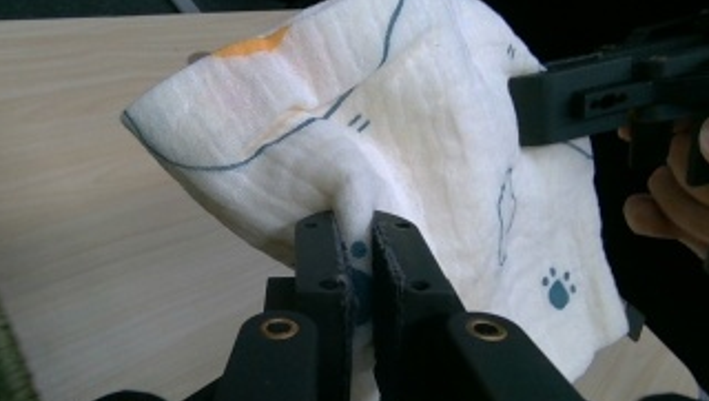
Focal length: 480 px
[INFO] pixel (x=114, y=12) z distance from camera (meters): 1.473
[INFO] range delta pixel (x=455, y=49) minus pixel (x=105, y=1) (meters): -1.365
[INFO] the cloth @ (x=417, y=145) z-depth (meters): 0.113
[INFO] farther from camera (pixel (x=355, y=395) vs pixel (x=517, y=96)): pixel (x=517, y=96)
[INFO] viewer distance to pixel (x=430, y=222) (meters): 0.112
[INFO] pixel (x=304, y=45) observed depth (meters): 0.101
